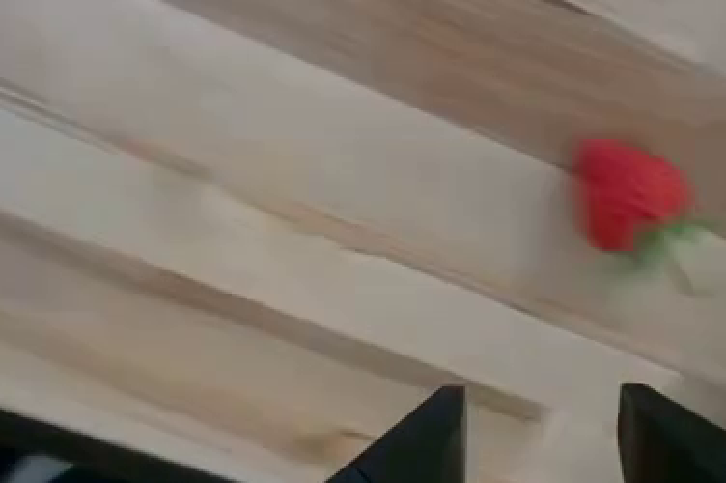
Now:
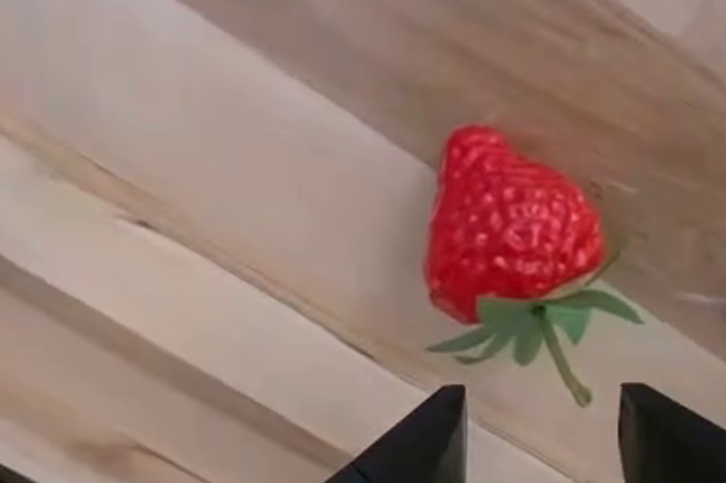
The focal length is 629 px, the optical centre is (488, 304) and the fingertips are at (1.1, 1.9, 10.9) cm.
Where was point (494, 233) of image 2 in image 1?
[630, 203]
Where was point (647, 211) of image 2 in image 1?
[700, 167]
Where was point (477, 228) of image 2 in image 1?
[620, 203]
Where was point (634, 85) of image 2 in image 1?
[683, 94]
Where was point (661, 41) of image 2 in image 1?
[695, 67]
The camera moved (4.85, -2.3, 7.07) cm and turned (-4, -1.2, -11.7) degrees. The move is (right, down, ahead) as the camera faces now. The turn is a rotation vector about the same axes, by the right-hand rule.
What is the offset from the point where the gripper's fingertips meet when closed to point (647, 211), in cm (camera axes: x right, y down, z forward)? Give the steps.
Match in image 1: (700, 167)
Lens distortion: small
Without the rotation = (700, 167) rotated by (4, 1.2, 11.7) degrees = (747, 168)
Parallax in x = 747 − 647 = 100 px
Pixels from centre = 747 − 488 = 259 px
Depth = (focal length × move right − pixels from centre × move ahead) ÷ parallax = (629 × 4.85 − 259 × 7.07) ÷ 100 = (3050.65 − 1831.13) ÷ 100 = 1219.52 ÷ 100 = 12.2 cm
Right of the camera = (x − centre x) × depth ÷ focal length = (647 − 488) × 12.2 ÷ 629 = 3.1 cm
Down from the camera = (y − centre y) × depth ÷ focal length = (211 − 304) × 12.2 ÷ 629 = -1.8 cm
From the fingertips = (right, down, depth) − fingertips = (3.1, -1.8, 12.2) − (1.1, 1.9, 10.9) = (2.0, -3.7, 1.3) cm
Between the fingers? no
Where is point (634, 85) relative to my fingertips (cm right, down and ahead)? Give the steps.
Match in image 1: (683, 94)
Lens distortion: small
Without the rotation = (683, 94) rotated by (4, 1.2, 11.7) degrees = (747, 90)
Parallax in x = 747 − 634 = 113 px
Pixels from centre = 747 − 488 = 259 px
Depth = (focal length × move right − pixels from centre × move ahead) ÷ parallax = (629 × 4.85 − 259 × 7.07) ÷ 113 = (3050.65 − 1831.13) ÷ 113 = 1219.52 ÷ 113 = 10.8 cm
Right of the camera = (x − centre x) × depth ÷ focal length = (634 − 488) × 10.8 ÷ 629 = 2.5 cm
Down from the camera = (y − centre y) × depth ÷ focal length = (85 − 304) × 10.8 ÷ 629 = -3.8 cm
From the fingertips = (right, down, depth) − fingertips = (2.5, -3.8, 10.8) − (1.1, 1.9, 10.9) = (1.4, -5.7, -0.1) cm
Between the fingers? no
